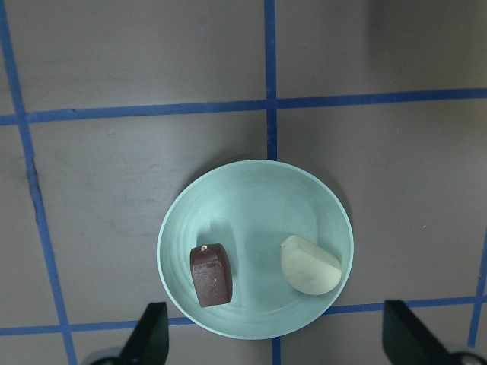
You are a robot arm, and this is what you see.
(1) Work out how far the gripper fingertips are from the plate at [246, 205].
Solution: 20.7 cm.
